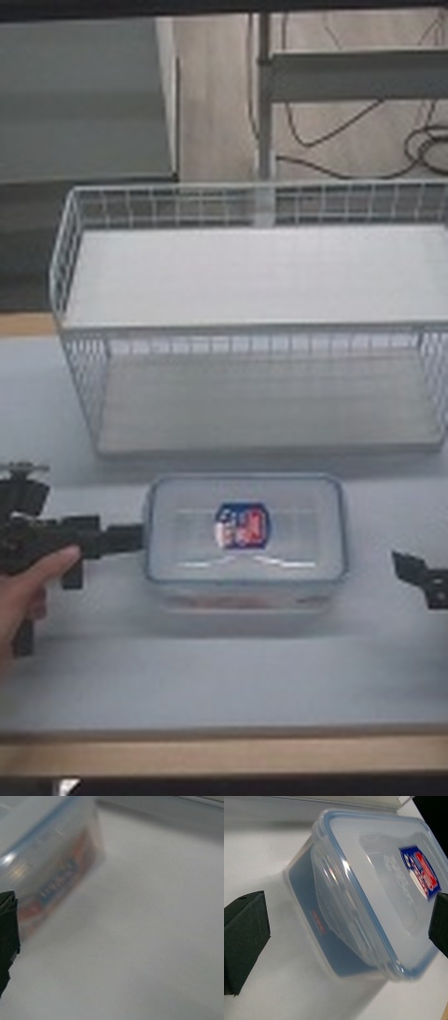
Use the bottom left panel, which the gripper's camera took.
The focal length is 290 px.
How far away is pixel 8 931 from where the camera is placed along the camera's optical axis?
8.1cm

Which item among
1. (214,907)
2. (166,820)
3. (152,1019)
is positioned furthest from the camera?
(166,820)

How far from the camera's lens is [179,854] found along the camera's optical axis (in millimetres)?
208

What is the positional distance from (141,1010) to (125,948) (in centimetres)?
3.7

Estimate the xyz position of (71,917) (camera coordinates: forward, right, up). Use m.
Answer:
(0.194, -0.027, -0.006)

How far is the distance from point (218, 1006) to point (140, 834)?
0.443ft

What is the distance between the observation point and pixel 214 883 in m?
0.190

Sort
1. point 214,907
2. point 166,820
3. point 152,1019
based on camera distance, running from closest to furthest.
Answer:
point 152,1019
point 214,907
point 166,820

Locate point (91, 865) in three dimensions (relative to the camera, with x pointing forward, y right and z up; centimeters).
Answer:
(21.4, -1.5, 3.2)

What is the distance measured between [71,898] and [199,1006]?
0.350 ft

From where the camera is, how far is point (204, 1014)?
0.151m

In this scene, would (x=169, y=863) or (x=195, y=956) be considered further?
(x=169, y=863)

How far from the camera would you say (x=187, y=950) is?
0.557 feet

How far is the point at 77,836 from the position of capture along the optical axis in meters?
0.183

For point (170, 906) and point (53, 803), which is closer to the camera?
point (53, 803)

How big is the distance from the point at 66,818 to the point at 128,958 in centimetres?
9.0

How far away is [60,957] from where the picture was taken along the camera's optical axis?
181mm

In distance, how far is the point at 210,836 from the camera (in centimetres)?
21.2

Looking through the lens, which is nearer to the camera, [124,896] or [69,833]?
[69,833]

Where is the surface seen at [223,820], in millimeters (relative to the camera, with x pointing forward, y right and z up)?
(219, 86, 68)

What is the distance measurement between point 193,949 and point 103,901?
66 mm

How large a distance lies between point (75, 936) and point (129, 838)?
0.091m

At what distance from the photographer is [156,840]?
0.220 metres
